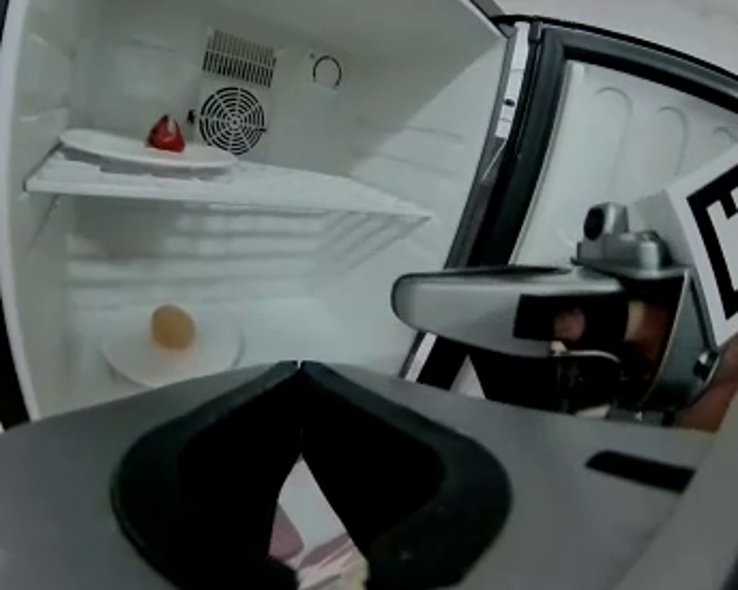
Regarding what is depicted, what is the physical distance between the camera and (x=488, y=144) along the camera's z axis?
30.0cm

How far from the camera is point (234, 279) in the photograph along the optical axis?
0.43 meters

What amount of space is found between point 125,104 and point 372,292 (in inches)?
14.43

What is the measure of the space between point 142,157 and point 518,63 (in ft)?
1.12

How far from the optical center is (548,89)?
247 millimetres

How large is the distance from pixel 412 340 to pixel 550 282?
0.907 feet

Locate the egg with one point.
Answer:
(174, 329)

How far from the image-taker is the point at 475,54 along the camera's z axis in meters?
0.28

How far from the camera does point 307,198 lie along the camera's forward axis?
240 mm

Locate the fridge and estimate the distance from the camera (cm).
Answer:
[256, 114], 31.9 cm

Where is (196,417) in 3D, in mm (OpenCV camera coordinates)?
(-39, 31, 71)

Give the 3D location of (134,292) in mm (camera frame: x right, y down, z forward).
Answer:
(-287, 11, 341)

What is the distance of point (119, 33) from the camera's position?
18.0 cm

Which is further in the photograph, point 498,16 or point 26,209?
point 498,16

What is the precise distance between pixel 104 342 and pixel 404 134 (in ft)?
1.36

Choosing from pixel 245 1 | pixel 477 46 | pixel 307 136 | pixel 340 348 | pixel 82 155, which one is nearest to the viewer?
pixel 82 155

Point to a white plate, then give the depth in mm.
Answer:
[129, 357], 283 mm

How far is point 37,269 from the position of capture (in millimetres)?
140

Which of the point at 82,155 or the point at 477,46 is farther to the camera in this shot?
the point at 477,46

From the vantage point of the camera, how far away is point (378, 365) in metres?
0.44
